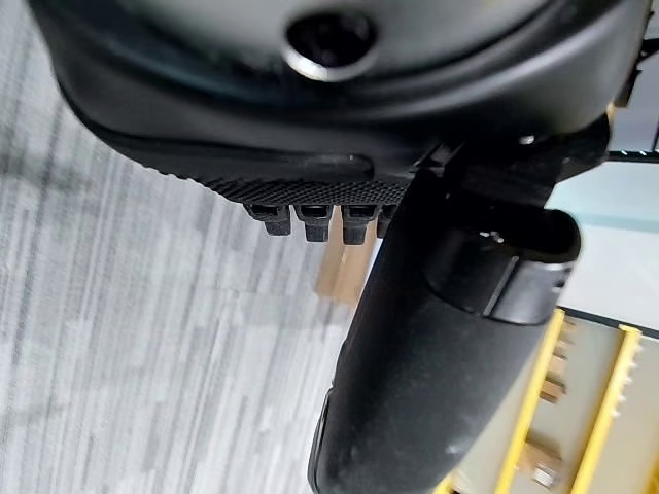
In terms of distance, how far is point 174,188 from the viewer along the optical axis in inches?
25.18

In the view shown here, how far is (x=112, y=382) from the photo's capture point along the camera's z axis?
0.66 m

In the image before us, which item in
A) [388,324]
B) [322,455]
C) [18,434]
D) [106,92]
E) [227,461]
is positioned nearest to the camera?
[106,92]

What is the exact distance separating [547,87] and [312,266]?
999mm

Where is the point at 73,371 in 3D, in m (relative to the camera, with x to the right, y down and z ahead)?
(-0.522, 0.209, 0.596)

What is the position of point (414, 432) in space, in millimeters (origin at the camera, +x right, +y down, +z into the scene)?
(16, 40, 74)

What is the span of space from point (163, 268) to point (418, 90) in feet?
2.43

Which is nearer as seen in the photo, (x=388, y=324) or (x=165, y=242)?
(x=388, y=324)

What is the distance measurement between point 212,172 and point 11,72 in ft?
2.06

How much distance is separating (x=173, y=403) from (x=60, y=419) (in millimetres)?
232

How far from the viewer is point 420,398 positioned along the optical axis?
0.230 ft

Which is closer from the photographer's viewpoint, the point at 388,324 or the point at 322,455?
the point at 388,324

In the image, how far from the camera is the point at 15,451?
55.1 cm

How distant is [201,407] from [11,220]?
61.2cm

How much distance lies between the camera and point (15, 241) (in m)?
0.48

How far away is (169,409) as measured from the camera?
78.7cm

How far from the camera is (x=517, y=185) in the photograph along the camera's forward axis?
6.1 cm

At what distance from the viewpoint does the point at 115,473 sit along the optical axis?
72.6 cm

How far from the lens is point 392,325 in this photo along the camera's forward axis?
0.223ft

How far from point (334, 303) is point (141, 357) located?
648 mm

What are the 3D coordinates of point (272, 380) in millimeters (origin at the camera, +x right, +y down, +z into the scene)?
(-247, 398, 1048)

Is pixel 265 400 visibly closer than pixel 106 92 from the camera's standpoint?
No

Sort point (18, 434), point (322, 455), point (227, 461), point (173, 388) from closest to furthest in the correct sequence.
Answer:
point (322, 455) < point (18, 434) < point (173, 388) < point (227, 461)
